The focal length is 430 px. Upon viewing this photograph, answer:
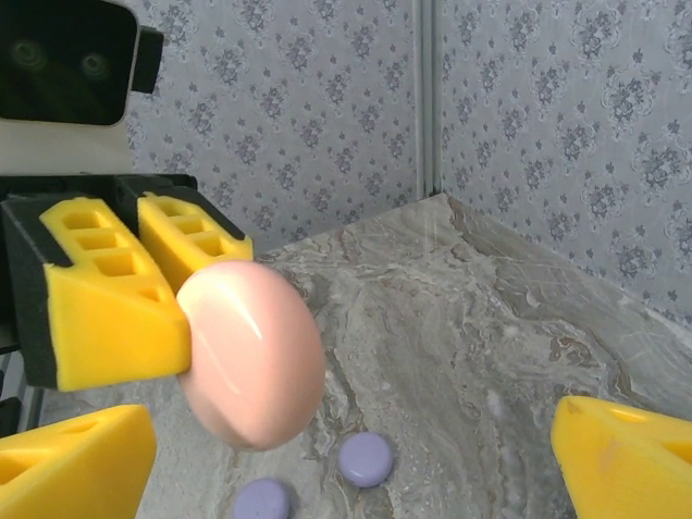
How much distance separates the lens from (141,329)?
104 millimetres

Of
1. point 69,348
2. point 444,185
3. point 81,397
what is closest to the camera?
point 69,348

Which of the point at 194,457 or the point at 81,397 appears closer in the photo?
the point at 194,457

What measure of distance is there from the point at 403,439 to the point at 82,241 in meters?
0.370

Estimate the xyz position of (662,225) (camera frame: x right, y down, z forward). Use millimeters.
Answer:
(376, -40, 499)

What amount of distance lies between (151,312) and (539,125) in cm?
64.2

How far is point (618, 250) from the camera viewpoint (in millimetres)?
561

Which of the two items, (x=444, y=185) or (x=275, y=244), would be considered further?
(x=444, y=185)

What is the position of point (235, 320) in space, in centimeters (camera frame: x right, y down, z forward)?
(-2.5, 1.4, 9.5)

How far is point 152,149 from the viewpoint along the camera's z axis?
648mm

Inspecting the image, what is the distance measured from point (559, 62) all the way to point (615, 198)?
193mm

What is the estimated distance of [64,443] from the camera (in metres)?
0.073

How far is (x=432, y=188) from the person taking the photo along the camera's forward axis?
35.48 inches

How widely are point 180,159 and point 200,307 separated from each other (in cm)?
63.7

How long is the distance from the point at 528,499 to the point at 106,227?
0.384 metres

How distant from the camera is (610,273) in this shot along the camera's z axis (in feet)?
1.915

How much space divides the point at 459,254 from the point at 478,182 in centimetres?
18.3

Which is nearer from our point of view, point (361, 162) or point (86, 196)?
point (86, 196)

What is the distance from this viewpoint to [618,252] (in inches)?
22.10

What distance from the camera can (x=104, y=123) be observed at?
5.95 inches

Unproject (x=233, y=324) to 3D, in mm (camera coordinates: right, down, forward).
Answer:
(-25, 15, 95)

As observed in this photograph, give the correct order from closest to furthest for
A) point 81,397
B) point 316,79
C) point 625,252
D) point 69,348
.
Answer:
1. point 69,348
2. point 81,397
3. point 625,252
4. point 316,79

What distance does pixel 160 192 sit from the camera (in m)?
0.156
